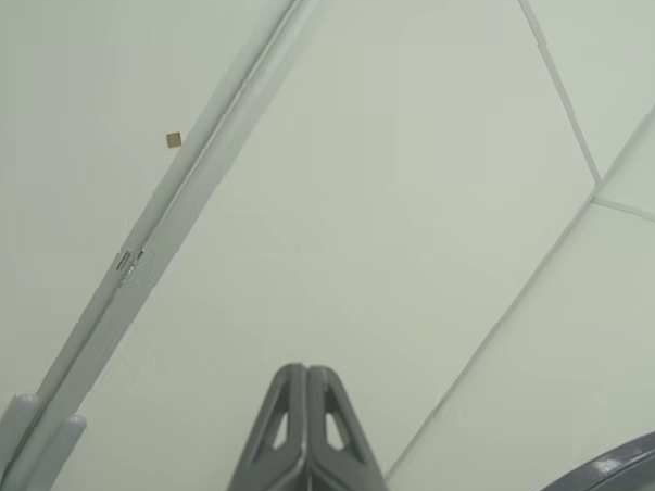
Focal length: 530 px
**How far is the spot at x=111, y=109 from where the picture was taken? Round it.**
61 cm from the camera.

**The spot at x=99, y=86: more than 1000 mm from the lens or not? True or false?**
False.

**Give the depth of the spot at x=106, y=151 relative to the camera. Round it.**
Depth: 63 cm.

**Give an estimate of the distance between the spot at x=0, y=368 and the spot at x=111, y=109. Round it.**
Roughly 37 cm.

